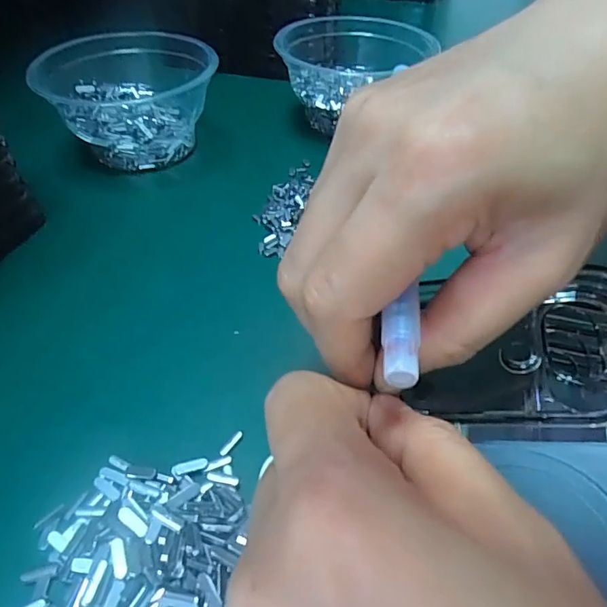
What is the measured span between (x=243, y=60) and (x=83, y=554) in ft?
1.276

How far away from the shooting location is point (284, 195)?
30.0cm

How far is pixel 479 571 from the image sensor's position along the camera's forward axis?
0.080m

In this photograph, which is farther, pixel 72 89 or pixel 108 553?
pixel 72 89

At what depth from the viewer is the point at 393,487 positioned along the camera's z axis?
0.293 ft

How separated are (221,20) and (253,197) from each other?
0.181 meters

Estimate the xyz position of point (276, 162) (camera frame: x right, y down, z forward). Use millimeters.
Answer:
(-18, -96, 342)

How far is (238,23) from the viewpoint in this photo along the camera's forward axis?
40.3 centimetres

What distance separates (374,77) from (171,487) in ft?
1.128

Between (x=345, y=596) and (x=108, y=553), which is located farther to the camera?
(x=108, y=553)

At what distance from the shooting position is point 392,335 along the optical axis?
0.123m

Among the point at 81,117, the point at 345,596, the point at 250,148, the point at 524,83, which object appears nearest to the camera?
the point at 345,596

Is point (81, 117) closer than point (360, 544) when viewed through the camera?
No

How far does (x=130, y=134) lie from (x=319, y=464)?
0.941ft

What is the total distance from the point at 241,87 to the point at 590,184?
0.367 m

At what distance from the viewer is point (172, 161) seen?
0.332 meters

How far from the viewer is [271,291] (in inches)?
13.08

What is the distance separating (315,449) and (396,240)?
4.9 cm

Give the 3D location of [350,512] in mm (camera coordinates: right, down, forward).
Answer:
(8, 35, 83)

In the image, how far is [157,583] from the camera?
0.489ft

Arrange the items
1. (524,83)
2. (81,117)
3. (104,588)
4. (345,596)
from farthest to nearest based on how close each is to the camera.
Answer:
(81,117) → (104,588) → (524,83) → (345,596)

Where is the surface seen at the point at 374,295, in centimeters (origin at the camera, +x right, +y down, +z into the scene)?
(1.7, -0.2, 12.0)

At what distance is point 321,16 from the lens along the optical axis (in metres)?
0.385
